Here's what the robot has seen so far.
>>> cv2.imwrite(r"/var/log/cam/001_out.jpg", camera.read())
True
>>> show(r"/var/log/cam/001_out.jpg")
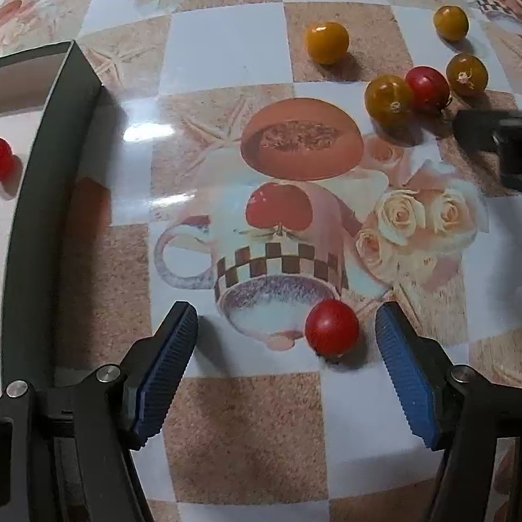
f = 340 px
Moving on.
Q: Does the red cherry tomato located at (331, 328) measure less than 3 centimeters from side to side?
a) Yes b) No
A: a
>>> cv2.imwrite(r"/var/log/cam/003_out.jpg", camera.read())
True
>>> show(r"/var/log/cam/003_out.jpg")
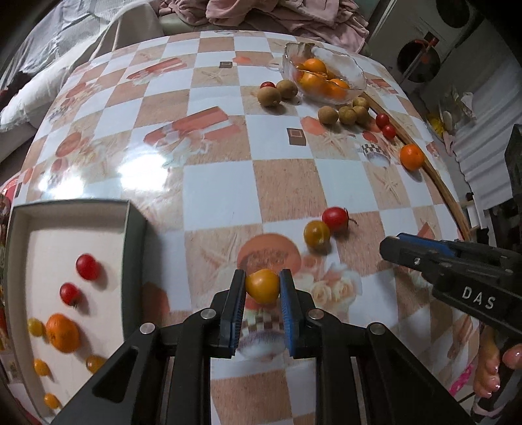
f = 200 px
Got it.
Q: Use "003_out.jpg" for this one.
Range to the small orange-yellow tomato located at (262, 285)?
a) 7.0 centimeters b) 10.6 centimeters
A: b
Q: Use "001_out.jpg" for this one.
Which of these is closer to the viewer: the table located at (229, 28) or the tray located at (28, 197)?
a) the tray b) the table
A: a
